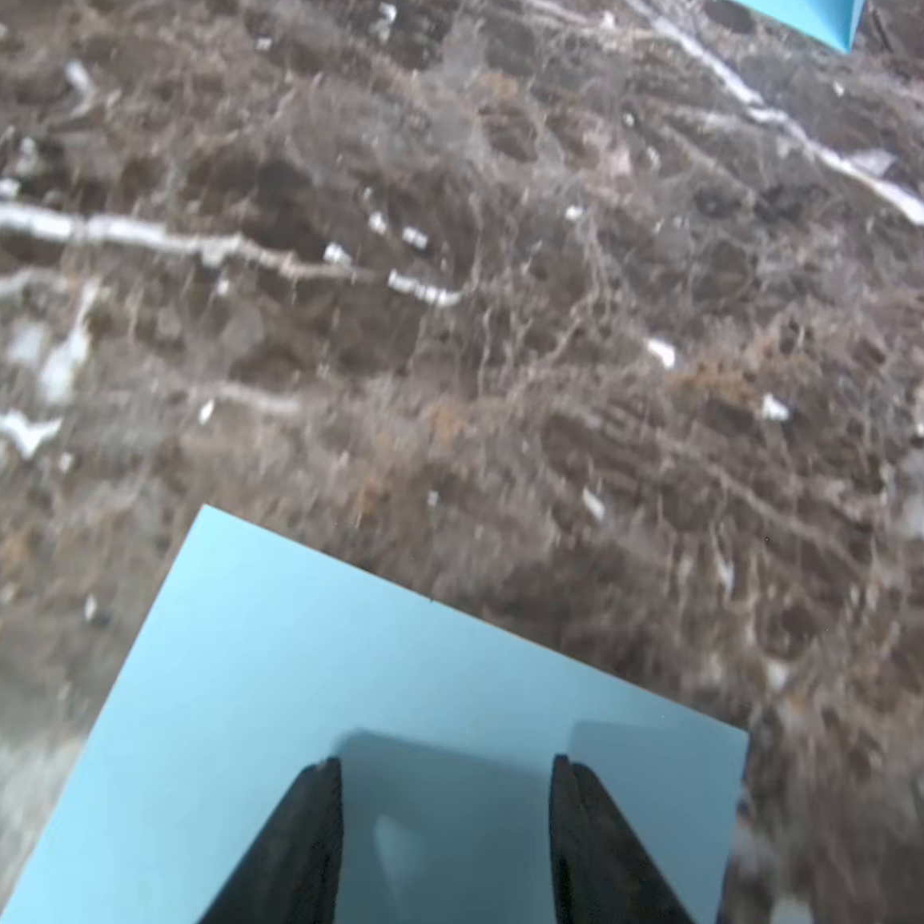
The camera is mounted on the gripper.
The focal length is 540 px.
am I lined up on the light blue paper at [295, 662] to within 1.4 centimeters
(Y/N) Answer: N
Give the along-axis distance from the fingertip plane to the light blue paper at [295, 662]. Give it in centimetres. Answer: 1.6 centimeters
